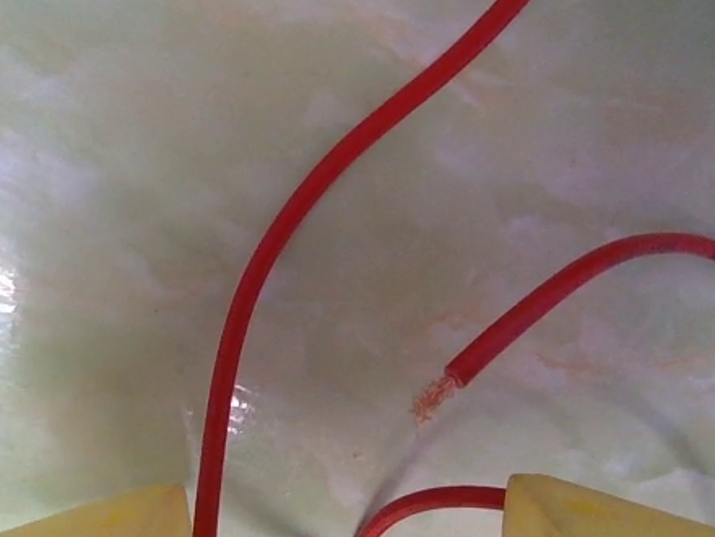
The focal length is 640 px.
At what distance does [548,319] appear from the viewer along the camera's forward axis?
0.105 meters

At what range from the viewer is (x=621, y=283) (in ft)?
0.348

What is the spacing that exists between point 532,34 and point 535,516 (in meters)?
0.064

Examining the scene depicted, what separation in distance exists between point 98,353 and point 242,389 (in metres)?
0.022

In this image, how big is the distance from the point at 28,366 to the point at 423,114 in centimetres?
6.6

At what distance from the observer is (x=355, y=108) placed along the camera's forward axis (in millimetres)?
86

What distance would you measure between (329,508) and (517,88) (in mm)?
74

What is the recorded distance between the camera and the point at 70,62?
0.076 m

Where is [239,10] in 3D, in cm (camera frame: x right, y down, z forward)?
(-1.5, -3.2, 7.8)

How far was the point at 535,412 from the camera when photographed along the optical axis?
0.366 feet

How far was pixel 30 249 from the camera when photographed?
8.2 centimetres

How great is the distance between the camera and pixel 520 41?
0.088 meters

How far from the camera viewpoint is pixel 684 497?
12.8cm

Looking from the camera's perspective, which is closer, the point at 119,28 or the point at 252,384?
the point at 119,28

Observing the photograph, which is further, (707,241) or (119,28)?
(707,241)

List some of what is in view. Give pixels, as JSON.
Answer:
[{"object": "loose red cable", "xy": [291, 213]}]

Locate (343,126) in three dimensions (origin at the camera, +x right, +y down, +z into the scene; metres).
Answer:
(-0.002, -0.019, 0.086)
